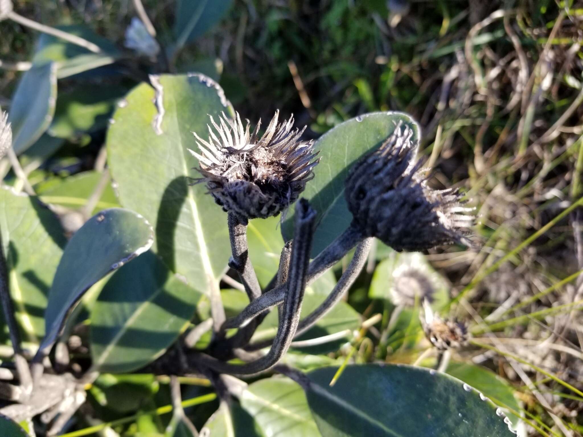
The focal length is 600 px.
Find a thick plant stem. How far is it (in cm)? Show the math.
Location: (288, 302)
Endpoints: (248, 374), (314, 211)
Span in pixels = √((314 - 248)² + (374 - 211)²) = 176 px
Real span ≈ 4.8 cm
Depth = focal length · real span / span in pixels = 600 · 4.8 / 176 = 16.4 cm
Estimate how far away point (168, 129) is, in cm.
26.0
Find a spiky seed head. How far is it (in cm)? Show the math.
Location: (254, 165)
Endpoints: (190, 151), (312, 172)
Span in pixels = √((312 - 190)² + (172 - 151)²) = 124 px
Real span ≈ 3.7 cm
Depth = focal length · real span / span in pixels = 600 · 3.7 / 124 = 17.9 cm
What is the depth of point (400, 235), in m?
0.16
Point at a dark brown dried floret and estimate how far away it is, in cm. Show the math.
Location: (403, 200)
Endpoints: (359, 160), (468, 245)
Span in pixels = √((468 - 359)² + (245 - 160)²) = 138 px
Real span ≈ 3.8 cm
Depth = focal length · real span / span in pixels = 600 · 3.8 / 138 = 16.5 cm
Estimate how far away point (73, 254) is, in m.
0.23
